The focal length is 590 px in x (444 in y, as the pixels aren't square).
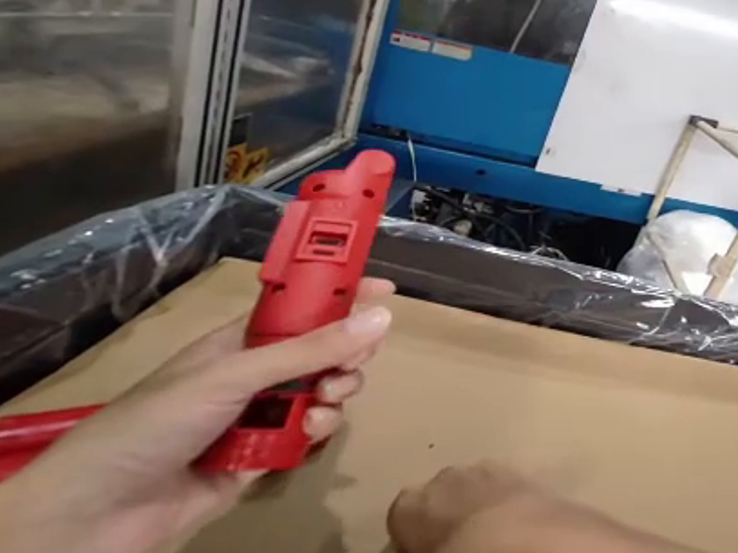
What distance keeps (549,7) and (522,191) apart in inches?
26.54

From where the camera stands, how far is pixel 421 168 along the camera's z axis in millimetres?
1775

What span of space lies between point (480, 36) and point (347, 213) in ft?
4.919

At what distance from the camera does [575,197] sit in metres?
1.613

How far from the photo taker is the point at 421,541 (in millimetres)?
314

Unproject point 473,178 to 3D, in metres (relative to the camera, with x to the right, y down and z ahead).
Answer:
(0.257, -0.347, 1.685)

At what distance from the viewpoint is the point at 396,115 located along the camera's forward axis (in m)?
1.741

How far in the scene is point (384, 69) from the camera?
1.579m

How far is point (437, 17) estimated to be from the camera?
1.550 m

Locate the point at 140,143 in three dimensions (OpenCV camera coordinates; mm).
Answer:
(-269, -228, 895)

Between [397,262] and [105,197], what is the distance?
18.32 inches

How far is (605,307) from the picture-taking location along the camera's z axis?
53.4cm

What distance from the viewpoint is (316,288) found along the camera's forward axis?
0.270m

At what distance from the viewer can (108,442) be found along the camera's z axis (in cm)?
22.9

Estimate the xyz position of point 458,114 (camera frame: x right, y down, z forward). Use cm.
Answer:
(20.4, -56.9, 160.9)

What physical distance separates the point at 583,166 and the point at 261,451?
1.484 meters
